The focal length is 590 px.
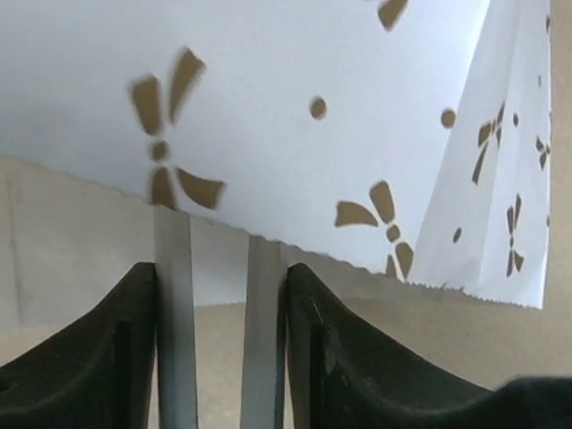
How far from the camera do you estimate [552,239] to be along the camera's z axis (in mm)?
227

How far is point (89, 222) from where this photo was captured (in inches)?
8.88

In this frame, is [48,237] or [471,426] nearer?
[471,426]

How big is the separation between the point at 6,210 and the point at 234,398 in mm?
117

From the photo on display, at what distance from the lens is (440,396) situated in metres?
0.072

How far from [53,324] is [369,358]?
177mm

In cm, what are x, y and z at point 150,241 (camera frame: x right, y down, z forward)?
(-5.3, 1.1, 22.6)

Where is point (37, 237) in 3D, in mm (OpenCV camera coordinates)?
(-99, 9, 225)

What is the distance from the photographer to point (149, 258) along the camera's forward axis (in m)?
0.227

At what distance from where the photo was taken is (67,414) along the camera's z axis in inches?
2.22

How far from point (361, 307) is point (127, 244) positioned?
9.4 centimetres

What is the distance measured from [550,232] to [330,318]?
0.495 ft

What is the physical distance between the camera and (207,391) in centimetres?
22.9

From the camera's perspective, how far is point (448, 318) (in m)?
0.229

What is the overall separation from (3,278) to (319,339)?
176mm

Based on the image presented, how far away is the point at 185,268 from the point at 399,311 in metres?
0.118

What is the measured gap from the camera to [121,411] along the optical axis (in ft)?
0.275

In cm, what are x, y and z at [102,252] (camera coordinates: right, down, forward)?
(-7.2, 1.5, 22.6)

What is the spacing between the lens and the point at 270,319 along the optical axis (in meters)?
0.137
